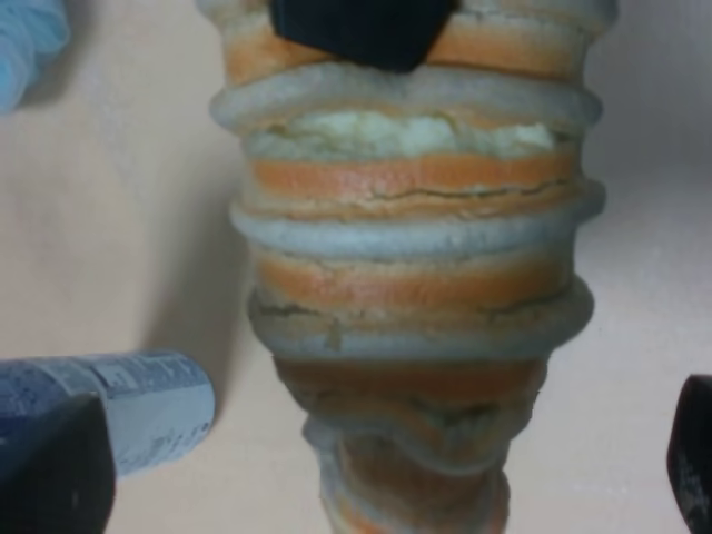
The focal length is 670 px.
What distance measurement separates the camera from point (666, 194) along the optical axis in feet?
0.818

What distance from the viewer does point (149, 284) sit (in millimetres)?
336

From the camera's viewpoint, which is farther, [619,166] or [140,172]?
[140,172]

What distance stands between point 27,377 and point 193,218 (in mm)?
140

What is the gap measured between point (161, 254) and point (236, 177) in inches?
2.13

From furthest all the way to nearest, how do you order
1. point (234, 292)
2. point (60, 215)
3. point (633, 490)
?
point (60, 215) → point (234, 292) → point (633, 490)

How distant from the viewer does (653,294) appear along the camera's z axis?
24.7 cm

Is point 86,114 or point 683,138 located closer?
point 683,138

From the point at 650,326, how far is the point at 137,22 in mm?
297

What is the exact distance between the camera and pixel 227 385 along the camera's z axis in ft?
1.012

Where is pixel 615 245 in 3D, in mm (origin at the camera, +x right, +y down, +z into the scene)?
(97, -7, 253)

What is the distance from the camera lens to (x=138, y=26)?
0.368 meters

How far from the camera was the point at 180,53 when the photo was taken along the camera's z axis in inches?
13.90

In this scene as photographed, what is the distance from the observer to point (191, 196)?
0.335m

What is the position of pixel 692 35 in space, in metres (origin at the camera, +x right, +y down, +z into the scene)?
(0.125, -0.084, 0.252)

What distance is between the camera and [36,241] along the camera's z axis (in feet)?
1.213

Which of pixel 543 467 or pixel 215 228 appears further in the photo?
pixel 215 228

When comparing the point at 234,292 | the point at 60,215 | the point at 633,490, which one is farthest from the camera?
the point at 60,215

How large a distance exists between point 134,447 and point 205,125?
0.166 m

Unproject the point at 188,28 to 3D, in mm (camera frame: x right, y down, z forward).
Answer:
(-86, -122, 354)

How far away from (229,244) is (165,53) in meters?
0.114

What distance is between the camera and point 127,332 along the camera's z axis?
0.336m

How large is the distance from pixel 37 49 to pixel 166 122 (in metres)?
0.086
